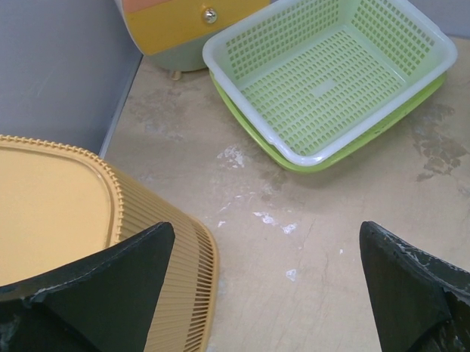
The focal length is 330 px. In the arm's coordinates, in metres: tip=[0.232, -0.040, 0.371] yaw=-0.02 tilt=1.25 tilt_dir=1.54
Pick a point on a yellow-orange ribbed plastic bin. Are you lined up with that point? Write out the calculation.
Yellow-orange ribbed plastic bin: pixel (35, 183)
Where the gripper would land, going straight down: (265, 286)
Gap right in the image ≈ -0.155 m
Gap up in the image ≈ 0.041 m
Image right, in the arm's axes = (cos(yaw), sin(yaw)) = (cos(-0.02), sin(-0.02)) = (1.000, -0.020)
Image up, in the arm's axes = (-sin(yaw), cos(yaw)) = (0.020, 1.000)
Move = gap right · image right + gap up · image up = -0.155 · (1.000, -0.020) + 0.041 · (0.020, 1.000) = (-0.154, 0.044) m
Target = tip + move = (0.232, -0.040) + (-0.154, 0.044) = (0.078, 0.004) m
Length of the move = √((-0.154)² + 0.044²) = 0.160 m
Lined up (within 0.02 m)? 0.160 ≥ 0.02, so no
